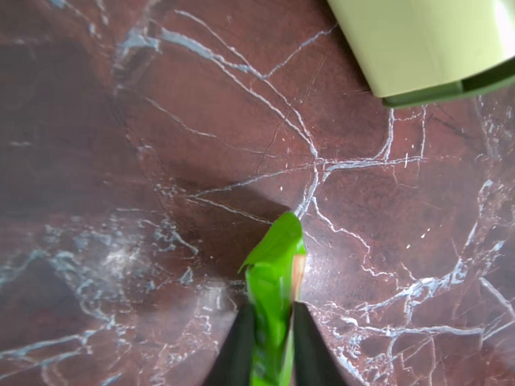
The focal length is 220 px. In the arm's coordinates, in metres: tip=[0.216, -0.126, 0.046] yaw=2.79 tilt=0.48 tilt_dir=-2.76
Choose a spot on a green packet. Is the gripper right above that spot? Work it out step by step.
Green packet: pixel (273, 281)
Where the gripper would land: (272, 312)
Gap right in the image: about -0.003 m
Gap up in the image: about 0.019 m
Image right, in the arm's axes = (cos(yaw), sin(yaw)) = (cos(2.79), sin(2.79)) = (-0.939, 0.344)
Image up, in the arm's axes = (-sin(yaw), cos(yaw)) = (-0.344, -0.939)
Move = gap right * image right + gap up * image up = -0.003 * (-0.939, 0.344) + 0.019 * (-0.344, -0.939) = (-0.004, -0.019) m
New position = tip + move = (0.216, -0.126) + (-0.004, -0.019) = (0.212, -0.145) m
Distance to move = sqrt((-0.004)^2 + (-0.019)^2) = 0.019 m
Lined up (within 0.02 m)? 0.019 < 0.02, so yes
